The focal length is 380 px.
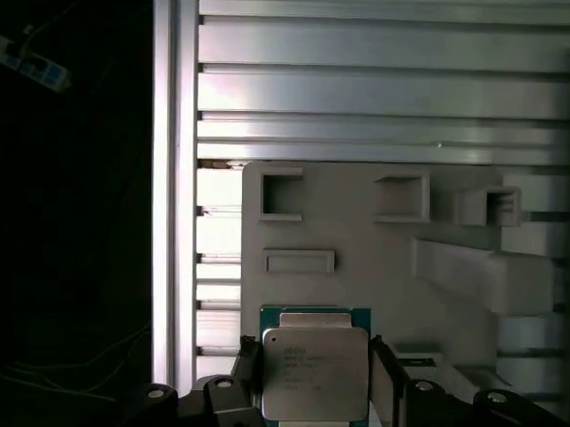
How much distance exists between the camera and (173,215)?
0.32 m

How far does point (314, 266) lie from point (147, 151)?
98.6 centimetres

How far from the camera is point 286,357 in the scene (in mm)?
148

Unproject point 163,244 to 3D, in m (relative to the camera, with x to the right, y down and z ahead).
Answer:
(-0.101, 0.026, 0.319)

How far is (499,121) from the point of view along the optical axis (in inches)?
12.74

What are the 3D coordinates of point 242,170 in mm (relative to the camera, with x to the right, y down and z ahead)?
(-35, -35, 316)

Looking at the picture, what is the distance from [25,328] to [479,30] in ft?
4.46

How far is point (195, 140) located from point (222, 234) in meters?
0.08

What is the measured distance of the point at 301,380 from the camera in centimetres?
14.8

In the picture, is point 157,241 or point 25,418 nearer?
point 157,241

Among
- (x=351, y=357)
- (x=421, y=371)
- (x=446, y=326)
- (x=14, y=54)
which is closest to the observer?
(x=351, y=357)

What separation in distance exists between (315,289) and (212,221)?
102mm

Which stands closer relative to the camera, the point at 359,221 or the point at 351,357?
the point at 351,357

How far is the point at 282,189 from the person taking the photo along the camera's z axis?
31.4 centimetres

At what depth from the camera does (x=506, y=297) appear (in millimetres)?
177

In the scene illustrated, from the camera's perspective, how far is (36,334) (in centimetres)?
115.1

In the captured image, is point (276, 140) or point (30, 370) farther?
point (30, 370)

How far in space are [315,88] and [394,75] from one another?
0.221ft

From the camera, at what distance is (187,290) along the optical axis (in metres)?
0.32

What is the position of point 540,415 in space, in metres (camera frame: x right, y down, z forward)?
(0.064, 0.051, 0.092)

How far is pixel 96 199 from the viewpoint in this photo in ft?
3.77

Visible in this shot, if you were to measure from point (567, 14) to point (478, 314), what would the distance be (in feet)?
0.86

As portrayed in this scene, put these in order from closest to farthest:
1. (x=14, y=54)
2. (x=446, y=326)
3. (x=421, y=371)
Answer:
(x=421, y=371), (x=446, y=326), (x=14, y=54)
